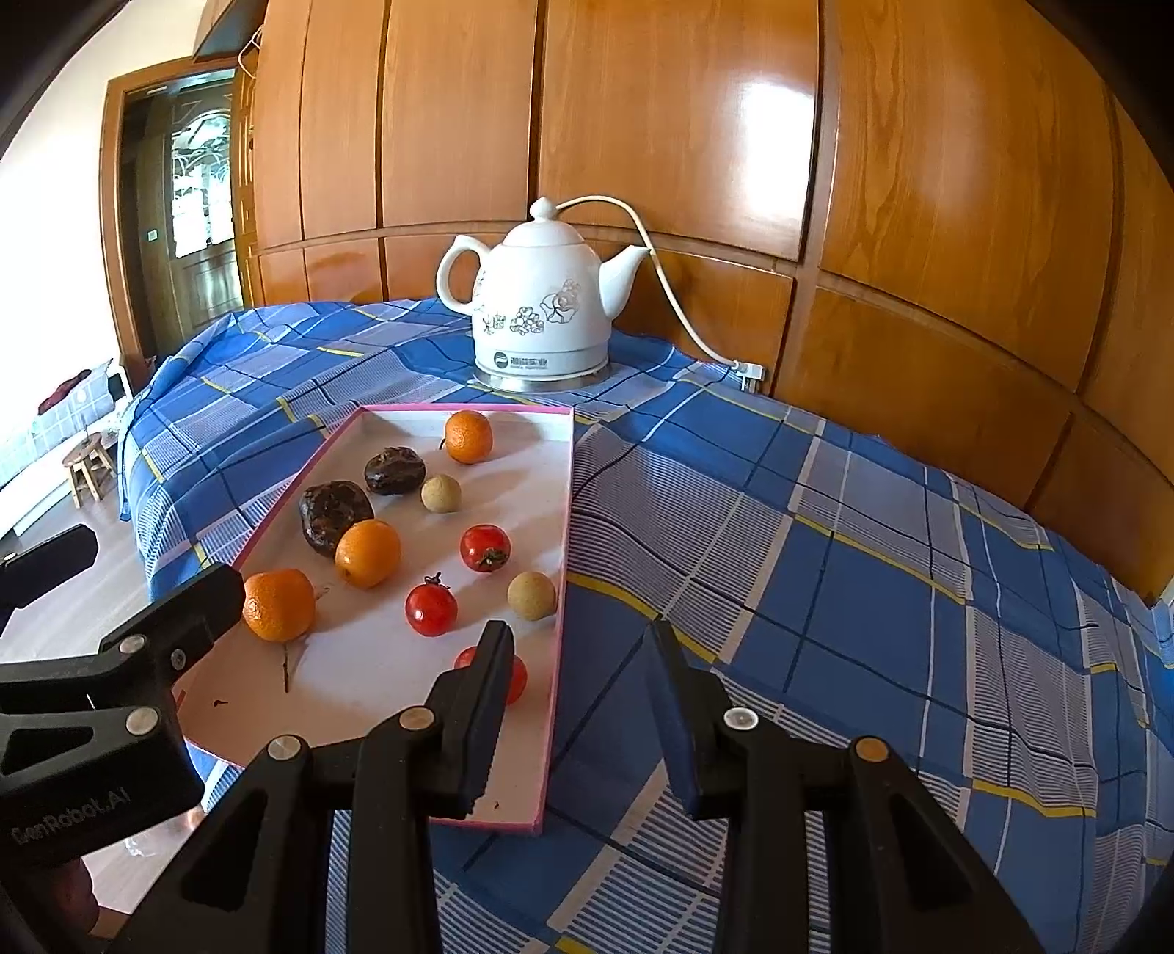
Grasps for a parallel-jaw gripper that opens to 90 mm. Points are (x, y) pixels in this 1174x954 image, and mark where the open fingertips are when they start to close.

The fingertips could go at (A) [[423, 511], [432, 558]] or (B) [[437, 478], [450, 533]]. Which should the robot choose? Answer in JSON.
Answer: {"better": "B", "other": "finger_hits_object"}

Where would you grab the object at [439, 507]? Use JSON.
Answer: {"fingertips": [[411, 517], [475, 492]]}

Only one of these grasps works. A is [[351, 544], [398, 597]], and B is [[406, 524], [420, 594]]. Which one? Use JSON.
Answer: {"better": "A", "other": "slips"}

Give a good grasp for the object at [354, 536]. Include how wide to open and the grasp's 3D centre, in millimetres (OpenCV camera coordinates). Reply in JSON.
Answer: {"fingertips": [[331, 559], [419, 578]], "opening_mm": 59, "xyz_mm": [-115, 32, 233]}

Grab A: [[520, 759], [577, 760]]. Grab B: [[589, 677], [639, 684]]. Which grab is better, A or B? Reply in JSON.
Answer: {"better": "A", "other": "misses"}

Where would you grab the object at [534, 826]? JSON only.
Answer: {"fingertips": [[527, 659], [589, 672]]}

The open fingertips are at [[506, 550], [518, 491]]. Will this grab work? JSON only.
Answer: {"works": false, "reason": "finger_hits_object"}

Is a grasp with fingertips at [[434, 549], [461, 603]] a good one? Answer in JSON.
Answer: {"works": false, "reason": "misses"}

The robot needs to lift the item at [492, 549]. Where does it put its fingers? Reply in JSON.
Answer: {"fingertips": [[462, 587], [514, 538]]}

